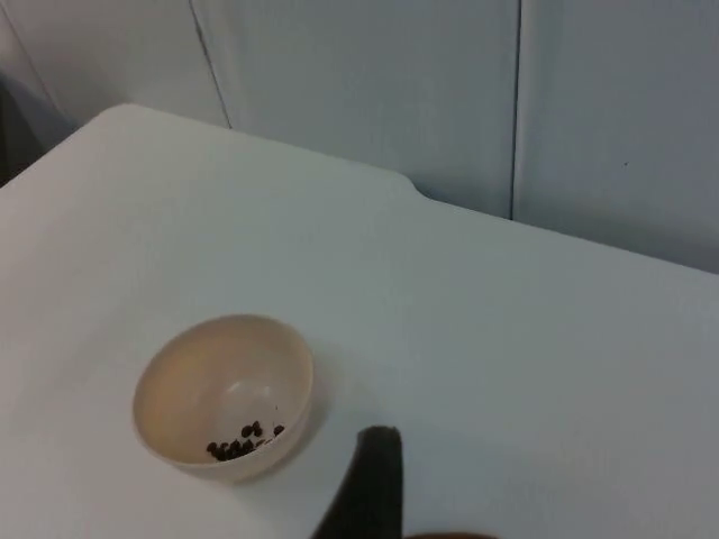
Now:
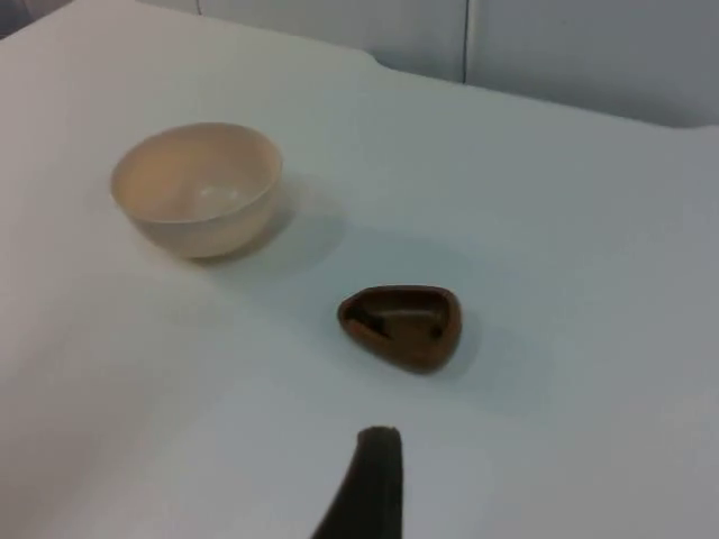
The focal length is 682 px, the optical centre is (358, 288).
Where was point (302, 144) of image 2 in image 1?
[337, 309]
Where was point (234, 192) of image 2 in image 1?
[265, 384]
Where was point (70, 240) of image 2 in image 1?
[96, 446]
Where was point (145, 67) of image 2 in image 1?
[174, 207]
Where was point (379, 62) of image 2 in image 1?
[418, 189]
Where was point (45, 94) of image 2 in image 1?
[73, 244]
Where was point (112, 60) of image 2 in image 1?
[141, 196]
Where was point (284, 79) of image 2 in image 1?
[318, 219]
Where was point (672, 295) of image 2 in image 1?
out of view
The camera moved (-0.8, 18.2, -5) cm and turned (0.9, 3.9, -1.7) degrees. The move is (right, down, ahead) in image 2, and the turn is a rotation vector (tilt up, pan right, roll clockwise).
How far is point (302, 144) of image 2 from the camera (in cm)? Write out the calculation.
In image 1: (337, 309)
Lens distortion: small
Without the rotation = (337, 309) rotated by (-0.9, -3.9, 1.7) degrees = (290, 319)
Disparity in y = 319 - 144 = 175 px
Pixels from centre = 319 - 288 = 31 px
Depth = (focal length * move down - pixels from centre * move ahead) / disparity = (682 * 18.2 - 31 * (-5)) / 175 = (12412.4 - (-155)) / 175 = 12567.4 / 175 = 71.8 cm
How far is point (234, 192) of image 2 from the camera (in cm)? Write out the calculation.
In image 1: (265, 384)
Lens distortion: small
Without the rotation = (265, 384) rotated by (-0.9, -3.9, 1.7) degrees = (214, 393)
Disparity in y = 393 - 192 = 201 px
Pixels from centre = 393 - 288 = 105 px
Depth = (focal length * move down - pixels from centre * move ahead) / disparity = (682 * 18.2 - 105 * (-5)) / 201 = (12412.4 - (-525)) / 201 = 12937.4 / 201 = 64.4 cm
